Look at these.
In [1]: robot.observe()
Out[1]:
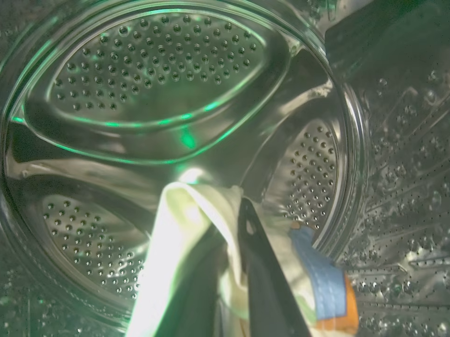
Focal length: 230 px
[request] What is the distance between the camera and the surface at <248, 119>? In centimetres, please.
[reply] 31.8cm
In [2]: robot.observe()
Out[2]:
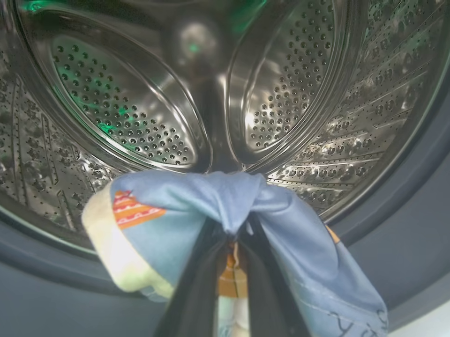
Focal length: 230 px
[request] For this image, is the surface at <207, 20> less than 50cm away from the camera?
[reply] Yes
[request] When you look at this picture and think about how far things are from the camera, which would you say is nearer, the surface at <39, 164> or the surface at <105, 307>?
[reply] The surface at <105, 307>
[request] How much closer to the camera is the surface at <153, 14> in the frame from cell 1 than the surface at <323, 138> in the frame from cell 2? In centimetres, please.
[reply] 14.5cm
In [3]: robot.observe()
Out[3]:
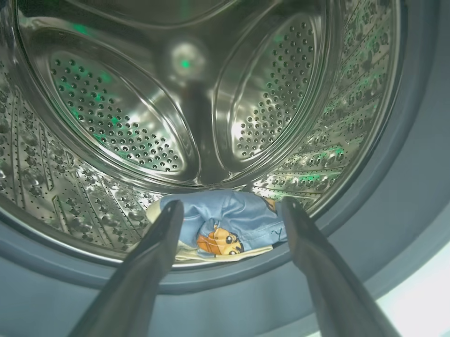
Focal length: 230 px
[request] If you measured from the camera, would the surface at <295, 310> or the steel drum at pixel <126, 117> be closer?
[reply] The surface at <295, 310>
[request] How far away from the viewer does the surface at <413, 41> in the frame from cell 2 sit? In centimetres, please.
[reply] 26.2cm
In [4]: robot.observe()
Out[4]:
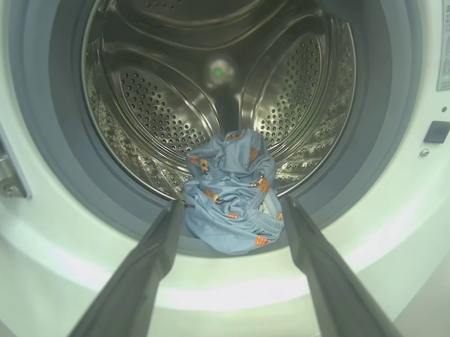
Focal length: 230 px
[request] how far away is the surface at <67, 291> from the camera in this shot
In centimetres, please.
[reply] 26.5cm
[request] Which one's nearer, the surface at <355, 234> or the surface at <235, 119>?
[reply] The surface at <355, 234>
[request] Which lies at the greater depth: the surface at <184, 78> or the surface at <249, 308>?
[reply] The surface at <184, 78>
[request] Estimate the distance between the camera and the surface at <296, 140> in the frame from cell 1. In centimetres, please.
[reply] 34.6cm
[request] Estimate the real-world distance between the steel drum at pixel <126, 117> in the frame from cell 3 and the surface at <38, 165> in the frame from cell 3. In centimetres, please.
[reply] 15.8cm
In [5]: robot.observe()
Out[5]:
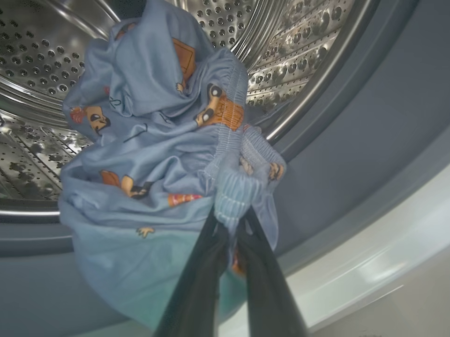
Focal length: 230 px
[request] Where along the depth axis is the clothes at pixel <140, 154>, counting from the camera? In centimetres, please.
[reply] 12.1cm
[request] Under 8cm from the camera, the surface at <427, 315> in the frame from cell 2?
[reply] No
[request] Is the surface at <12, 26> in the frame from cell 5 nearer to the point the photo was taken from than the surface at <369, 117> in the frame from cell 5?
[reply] No
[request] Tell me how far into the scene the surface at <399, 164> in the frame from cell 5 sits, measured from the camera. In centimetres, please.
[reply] 8.8cm
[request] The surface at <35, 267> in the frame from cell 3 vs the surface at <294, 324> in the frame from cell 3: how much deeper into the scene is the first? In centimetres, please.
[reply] 2.3cm
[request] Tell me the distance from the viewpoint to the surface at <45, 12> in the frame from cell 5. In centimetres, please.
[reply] 29.9cm
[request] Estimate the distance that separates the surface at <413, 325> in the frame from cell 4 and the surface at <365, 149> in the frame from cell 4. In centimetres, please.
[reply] 53.8cm
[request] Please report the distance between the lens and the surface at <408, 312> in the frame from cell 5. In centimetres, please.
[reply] 33.3cm
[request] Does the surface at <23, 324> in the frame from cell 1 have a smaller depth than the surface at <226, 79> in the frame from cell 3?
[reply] Yes
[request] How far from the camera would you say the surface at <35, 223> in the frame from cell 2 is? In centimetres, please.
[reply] 17.0cm
